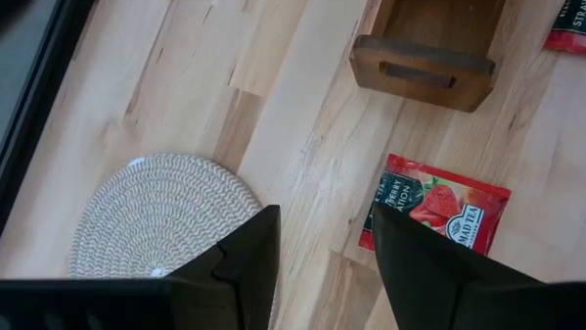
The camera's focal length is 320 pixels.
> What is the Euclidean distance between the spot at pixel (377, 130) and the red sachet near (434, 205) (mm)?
It comes to 62 mm.
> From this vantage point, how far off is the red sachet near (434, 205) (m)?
Somewhere near 0.200 m.
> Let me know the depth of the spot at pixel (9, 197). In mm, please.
Roughly 326 mm from the viewpoint.
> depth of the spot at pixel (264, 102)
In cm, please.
I'd estimate 25.1 cm.
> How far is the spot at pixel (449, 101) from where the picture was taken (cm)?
The depth is 19.6 cm.
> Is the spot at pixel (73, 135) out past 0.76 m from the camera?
no
